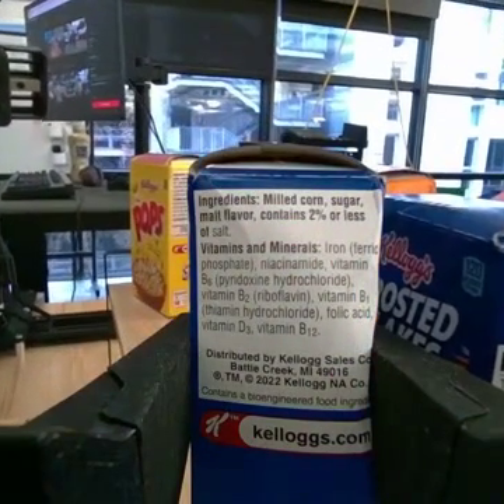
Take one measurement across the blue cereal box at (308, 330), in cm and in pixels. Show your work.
Physical size ~ 3.5 cm
Endpoints: (191, 330), (374, 330)
Size in the image = 374 - 191 = 183 px
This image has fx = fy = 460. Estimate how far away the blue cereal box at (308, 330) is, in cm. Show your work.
Depth = focal length * physical size / size in the image = 460 * 3.5 / 183 = 8.8 cm
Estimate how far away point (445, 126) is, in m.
4.296
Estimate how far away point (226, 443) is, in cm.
9.0
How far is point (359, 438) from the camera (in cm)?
8.6
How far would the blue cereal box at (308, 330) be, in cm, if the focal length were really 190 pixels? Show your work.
Depth = focal length * physical size / size in the image = 190 * 3.5 / 183 = 3.6 cm
